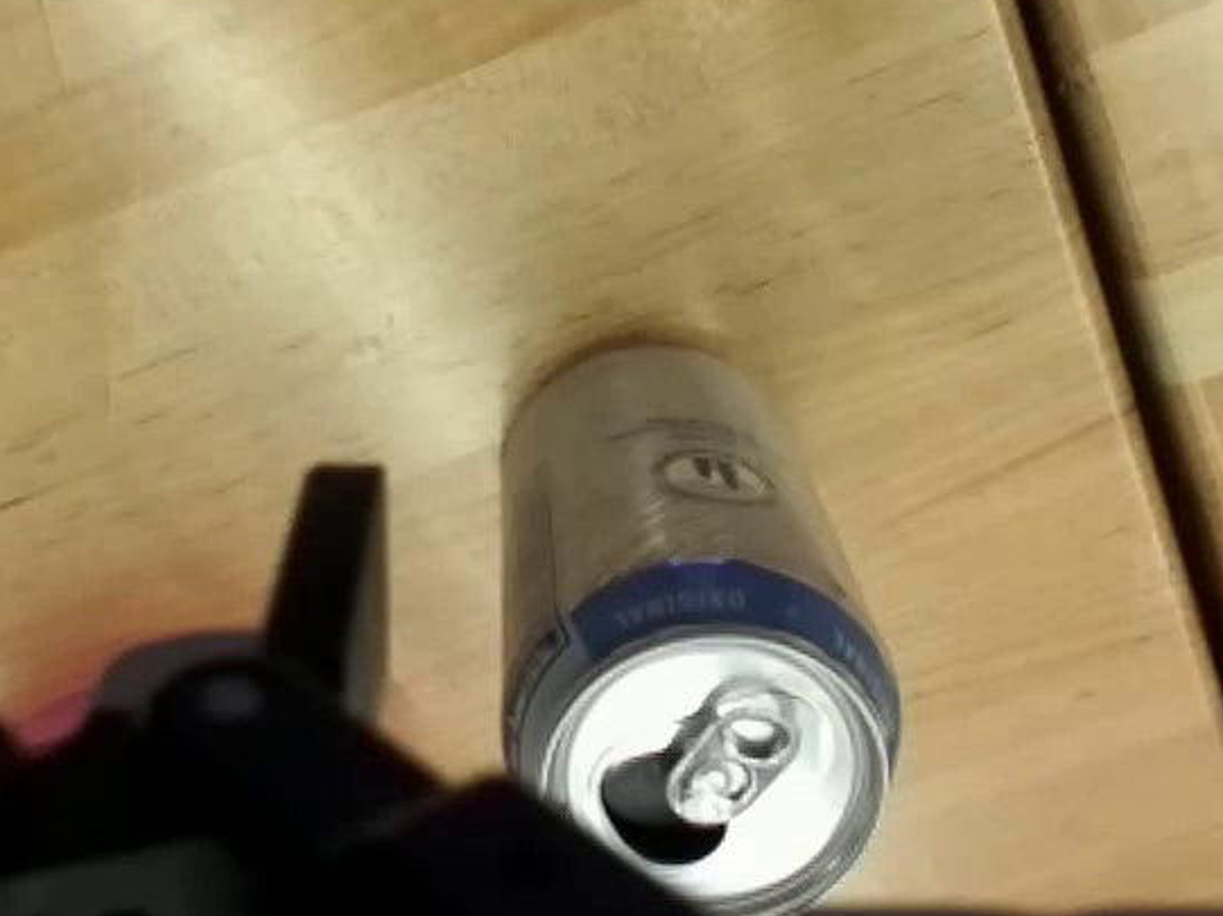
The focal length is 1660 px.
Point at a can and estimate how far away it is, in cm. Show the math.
Location: (704, 690)
Edge pixels: (505, 636), (875, 636)
Size in the image = 875 - 505 = 370 px
Actual size ≈ 6.1 cm
Depth = focal length × actual size / size in the image = 1660 × 6.1 / 370 = 27.4 cm
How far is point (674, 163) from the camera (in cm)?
35.0
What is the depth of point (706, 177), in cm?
35.0
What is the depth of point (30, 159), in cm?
34.4
